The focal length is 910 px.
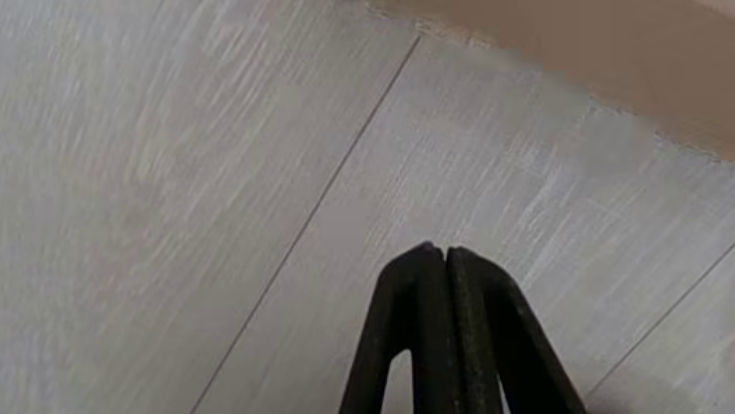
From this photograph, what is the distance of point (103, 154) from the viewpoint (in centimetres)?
40.4

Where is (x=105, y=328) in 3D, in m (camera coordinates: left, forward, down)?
(0.136, 0.463, 0.063)

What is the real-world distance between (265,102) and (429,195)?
8.7 centimetres

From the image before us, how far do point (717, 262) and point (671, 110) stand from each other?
19.5 cm

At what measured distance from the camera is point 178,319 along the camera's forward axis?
46.2 cm

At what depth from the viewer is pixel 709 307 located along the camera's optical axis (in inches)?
18.36

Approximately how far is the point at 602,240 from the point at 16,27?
0.276 metres

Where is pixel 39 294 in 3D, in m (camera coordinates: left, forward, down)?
(0.165, 0.451, 0.044)

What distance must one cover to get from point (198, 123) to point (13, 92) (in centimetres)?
7.7

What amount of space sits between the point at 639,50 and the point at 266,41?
0.148 m

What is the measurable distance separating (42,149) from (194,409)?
0.577 feet

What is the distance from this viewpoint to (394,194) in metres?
0.421

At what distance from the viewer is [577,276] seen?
0.452 meters

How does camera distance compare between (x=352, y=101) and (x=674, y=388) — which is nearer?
(x=352, y=101)

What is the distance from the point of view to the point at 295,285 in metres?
0.451

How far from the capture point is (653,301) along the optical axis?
463 millimetres

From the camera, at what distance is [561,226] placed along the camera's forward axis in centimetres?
43.4

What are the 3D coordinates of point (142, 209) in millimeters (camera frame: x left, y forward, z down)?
(105, 422, 2)

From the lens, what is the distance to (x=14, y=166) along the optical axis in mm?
407
